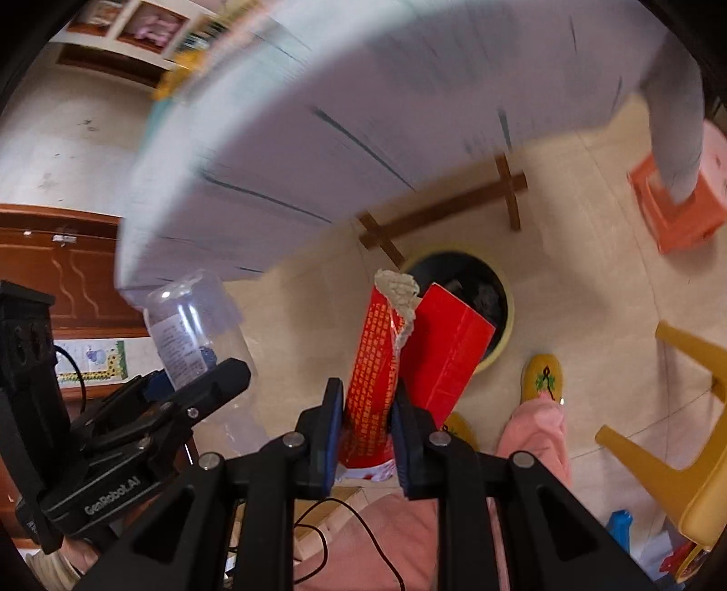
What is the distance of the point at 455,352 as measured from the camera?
0.101m

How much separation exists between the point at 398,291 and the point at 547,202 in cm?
72.5

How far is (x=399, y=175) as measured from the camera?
0.682 ft

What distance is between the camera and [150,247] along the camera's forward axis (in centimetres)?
20.6

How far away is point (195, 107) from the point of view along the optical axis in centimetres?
16.6

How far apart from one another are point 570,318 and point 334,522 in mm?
885

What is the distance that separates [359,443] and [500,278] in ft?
1.353

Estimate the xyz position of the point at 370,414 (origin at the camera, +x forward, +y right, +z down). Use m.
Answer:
(0.099, 0.002, 0.038)

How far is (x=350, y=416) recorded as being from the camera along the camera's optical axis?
0.103 metres

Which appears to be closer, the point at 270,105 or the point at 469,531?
the point at 469,531

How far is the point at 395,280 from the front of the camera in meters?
0.103

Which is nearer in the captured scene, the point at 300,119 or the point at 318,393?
the point at 300,119

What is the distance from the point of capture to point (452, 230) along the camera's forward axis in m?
0.710

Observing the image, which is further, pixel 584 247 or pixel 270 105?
pixel 584 247

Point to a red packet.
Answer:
(400,355)

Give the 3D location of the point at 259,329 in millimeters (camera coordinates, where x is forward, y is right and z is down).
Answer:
(1088, -432, 67)

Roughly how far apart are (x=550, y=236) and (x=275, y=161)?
68.4cm

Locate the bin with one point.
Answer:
[502, 305]

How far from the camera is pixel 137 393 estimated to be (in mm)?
130
